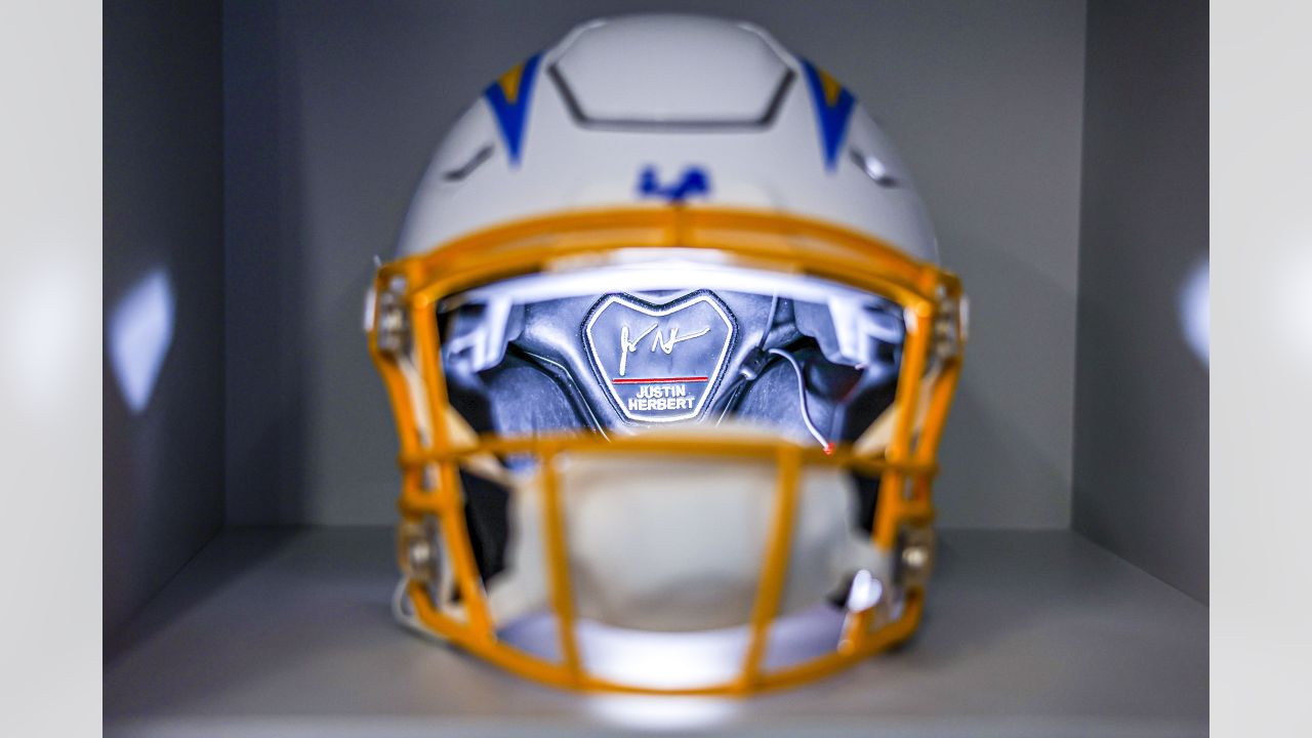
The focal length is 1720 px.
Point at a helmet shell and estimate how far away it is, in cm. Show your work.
Position in the image: (666, 136)
Endpoints: (446, 136), (891, 145)
Apparent size = sqrt((891 - 446)**2 + (145 - 136)**2) = 445 px
Physical size ~ 19.2 cm
Depth = focal length * physical size / apparent size = 1720 * 19.2 / 445 = 74.2 cm
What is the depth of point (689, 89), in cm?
73.7
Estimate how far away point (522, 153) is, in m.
0.740
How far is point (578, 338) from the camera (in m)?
0.922
